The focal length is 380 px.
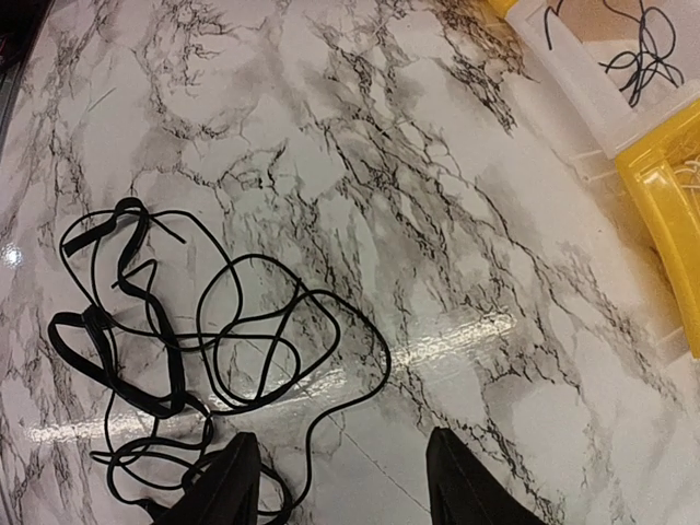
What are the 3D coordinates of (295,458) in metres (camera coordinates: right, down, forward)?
(-0.021, 0.093, 0.158)

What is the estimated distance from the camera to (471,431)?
157 mm

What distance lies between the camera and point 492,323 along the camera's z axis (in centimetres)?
17.1

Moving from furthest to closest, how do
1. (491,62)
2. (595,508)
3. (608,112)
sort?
(491,62), (608,112), (595,508)

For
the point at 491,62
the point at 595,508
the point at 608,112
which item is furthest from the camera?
the point at 491,62

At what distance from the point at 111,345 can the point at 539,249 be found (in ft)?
0.780

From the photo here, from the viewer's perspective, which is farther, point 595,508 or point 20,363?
point 20,363

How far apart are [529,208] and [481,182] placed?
31 millimetres

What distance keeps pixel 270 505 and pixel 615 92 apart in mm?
282

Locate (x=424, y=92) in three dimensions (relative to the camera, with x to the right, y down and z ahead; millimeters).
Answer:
(52, -103, 214)

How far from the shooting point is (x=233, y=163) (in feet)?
0.675

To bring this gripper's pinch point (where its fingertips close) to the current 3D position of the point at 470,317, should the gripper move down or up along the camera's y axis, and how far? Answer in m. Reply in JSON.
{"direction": "up", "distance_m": 0.024}

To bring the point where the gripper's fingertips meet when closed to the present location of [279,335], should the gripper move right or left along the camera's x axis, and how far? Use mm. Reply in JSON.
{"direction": "left", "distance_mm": 30}

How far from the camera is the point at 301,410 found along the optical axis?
165 mm

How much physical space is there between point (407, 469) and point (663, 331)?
16.7cm

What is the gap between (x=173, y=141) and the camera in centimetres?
21.5

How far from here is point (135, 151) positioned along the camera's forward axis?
21.5cm

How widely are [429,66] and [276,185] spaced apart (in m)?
0.128

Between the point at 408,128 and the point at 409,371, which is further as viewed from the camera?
the point at 408,128

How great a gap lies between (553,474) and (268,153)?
0.231 meters

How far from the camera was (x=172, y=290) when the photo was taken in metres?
0.186

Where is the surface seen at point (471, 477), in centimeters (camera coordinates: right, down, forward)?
(2.7, 4.6, 6.7)

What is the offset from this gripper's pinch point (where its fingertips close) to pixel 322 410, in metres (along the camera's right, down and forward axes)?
(-0.010, 0.018, 0.071)

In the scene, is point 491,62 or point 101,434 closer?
point 101,434

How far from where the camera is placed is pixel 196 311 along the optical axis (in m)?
0.182

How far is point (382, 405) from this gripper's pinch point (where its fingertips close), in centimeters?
7.4

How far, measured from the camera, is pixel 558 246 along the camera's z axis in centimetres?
18.1
